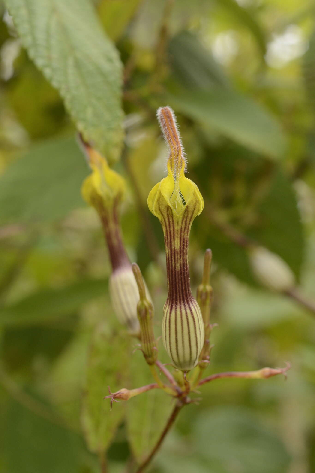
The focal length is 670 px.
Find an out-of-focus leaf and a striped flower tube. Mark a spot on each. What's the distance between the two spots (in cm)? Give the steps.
Out-of-focus leaf: pixel (99, 383), depth: about 15.6 cm
Striped flower tube: pixel (176, 233), depth: about 11.9 cm
Offset in the image plane: about 3.8 cm
Depth offset = 15.6 - 11.9 = 3.7 cm
Total distance = sqrt(offset in the image plane^2 + depth offset^2) = sqrt(3.8^2 + 3.7^2) = 5.3 cm
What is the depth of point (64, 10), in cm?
15.5
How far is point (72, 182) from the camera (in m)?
0.205
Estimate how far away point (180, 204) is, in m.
0.119
